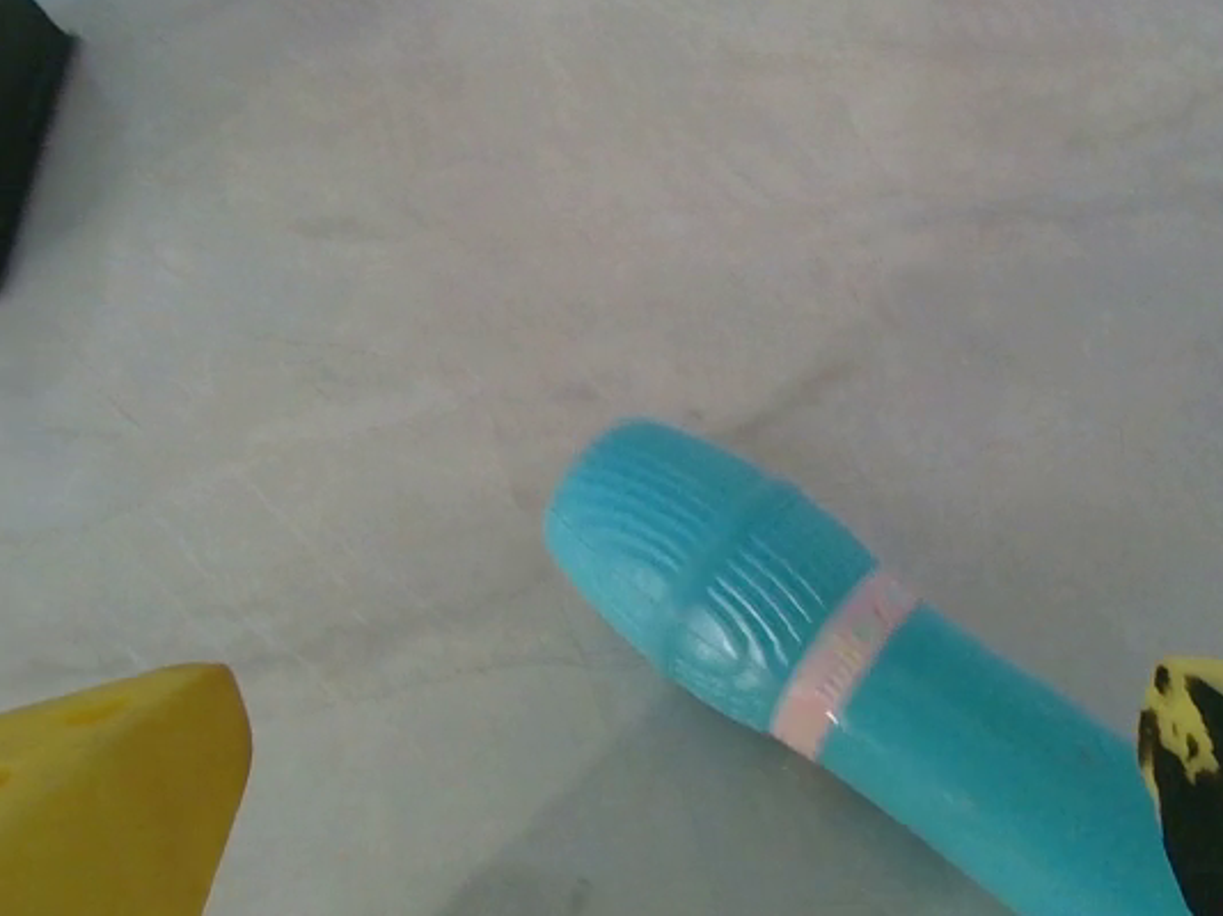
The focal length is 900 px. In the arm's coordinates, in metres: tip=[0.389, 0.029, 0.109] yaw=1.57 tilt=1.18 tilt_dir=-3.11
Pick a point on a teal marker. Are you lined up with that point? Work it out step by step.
Teal marker: pixel (871, 667)
Spot straight below the gripper: (742, 901)
Offset right in the image ≈ 0.025 m
Offset up in the image ≈ 0.027 m
Image right, in the arm's axes = (cos(yaw), sin(yaw)) = (cos(1.57), sin(1.57)) = (0.001, 1.000)
Image up, in the arm's axes = (-sin(yaw), cos(yaw)) = (-1.000, 0.001)
Move = offset right · image right + offset up · image up = 0.025 · (0.001, 1.000) + 0.027 · (-1.000, 0.001) = (-0.027, 0.025) m
Target = tip + move = (0.389, 0.029) + (-0.027, 0.025) = (0.362, 0.054) m
Length of the move = √((-0.027)² + 0.025²) = 0.037 m
Lined up (within 0.02 m)? 0.037 ≥ 0.02, so no
